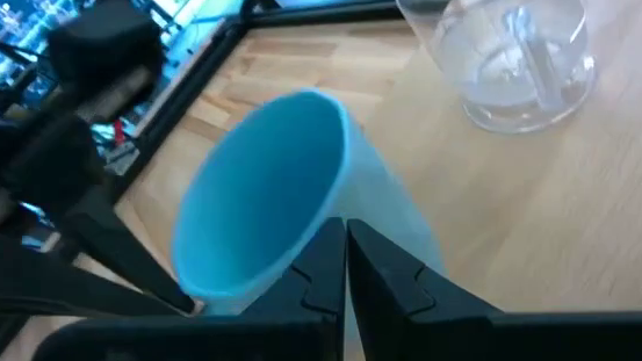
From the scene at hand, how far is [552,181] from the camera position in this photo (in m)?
0.17

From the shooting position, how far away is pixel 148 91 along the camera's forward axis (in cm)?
18.9

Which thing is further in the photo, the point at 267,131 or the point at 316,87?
the point at 316,87

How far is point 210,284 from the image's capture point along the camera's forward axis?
0.454ft

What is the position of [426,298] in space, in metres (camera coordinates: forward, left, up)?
(0.065, -0.018, -0.020)

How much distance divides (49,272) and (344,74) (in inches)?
13.42

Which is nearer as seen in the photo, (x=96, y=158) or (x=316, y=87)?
(x=96, y=158)

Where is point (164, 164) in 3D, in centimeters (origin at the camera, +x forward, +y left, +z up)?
(57.5, 23.9, 2.5)

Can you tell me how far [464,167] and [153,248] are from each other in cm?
39.0

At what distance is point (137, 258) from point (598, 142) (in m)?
0.20

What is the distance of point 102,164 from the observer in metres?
0.15

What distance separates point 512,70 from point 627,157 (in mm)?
60

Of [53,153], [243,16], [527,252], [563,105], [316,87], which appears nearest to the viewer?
[53,153]

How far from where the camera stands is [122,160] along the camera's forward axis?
62.2cm

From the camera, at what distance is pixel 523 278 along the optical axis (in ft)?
0.53

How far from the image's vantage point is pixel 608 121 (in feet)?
0.57

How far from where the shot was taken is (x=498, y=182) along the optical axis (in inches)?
7.49

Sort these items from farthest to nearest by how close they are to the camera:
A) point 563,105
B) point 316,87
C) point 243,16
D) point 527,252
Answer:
point 243,16 → point 316,87 → point 563,105 → point 527,252

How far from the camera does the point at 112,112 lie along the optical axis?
0.17 metres

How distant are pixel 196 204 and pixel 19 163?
65 mm

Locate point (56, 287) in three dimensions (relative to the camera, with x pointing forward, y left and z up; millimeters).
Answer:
(120, 84, -34)

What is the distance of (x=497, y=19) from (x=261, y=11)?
566mm
